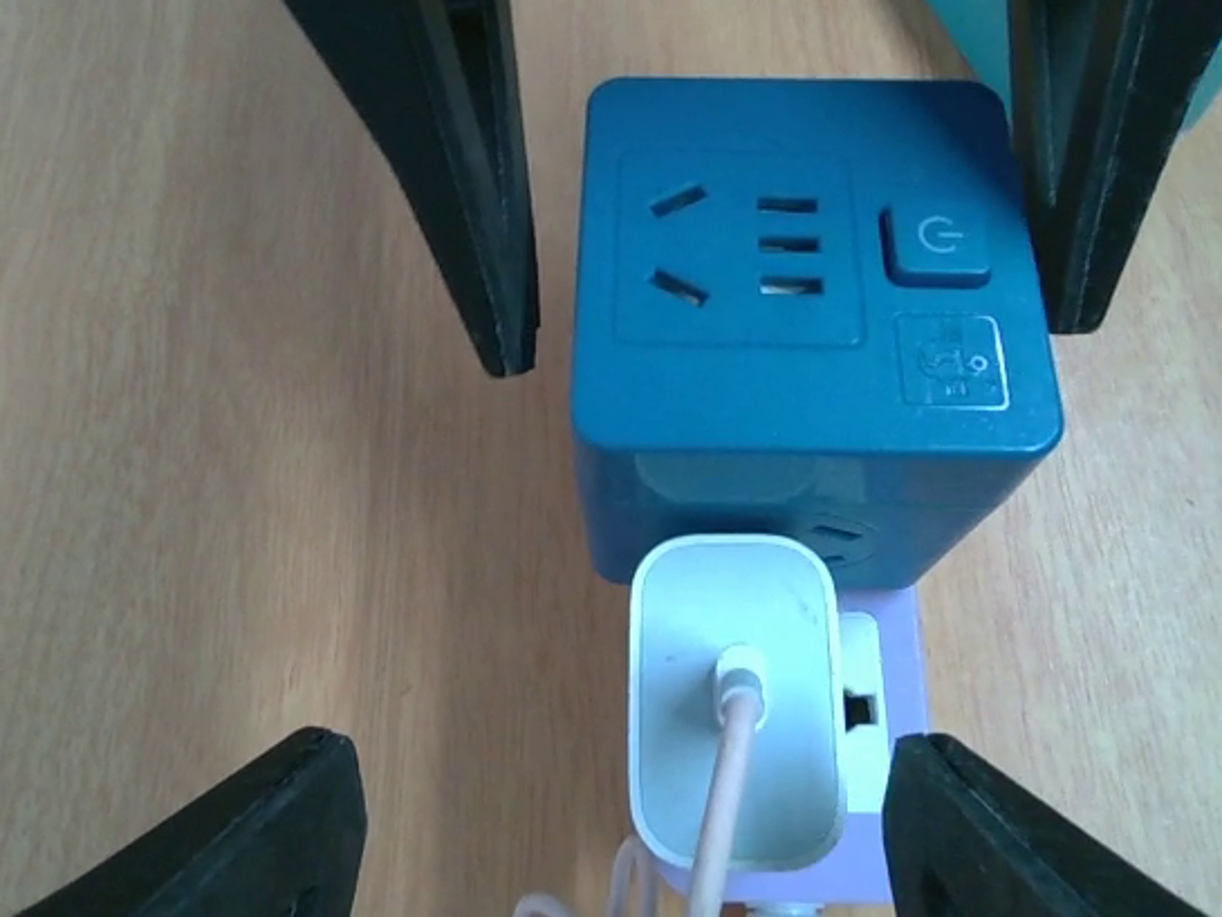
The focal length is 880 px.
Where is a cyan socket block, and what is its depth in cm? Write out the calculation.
Position in the image: (815, 344)
Opposite edges: (575, 331), (1048, 336)
Size in the image = √((1048 − 575)² + (336 − 331)²) = 473 px
Actual size ≈ 5.8 cm
Depth = focal length × actual size ÷ size in the image = 880 × 5.8 ÷ 473 = 10.8 cm
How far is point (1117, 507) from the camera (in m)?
0.190
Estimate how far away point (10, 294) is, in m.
0.233
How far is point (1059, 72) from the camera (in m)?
0.114
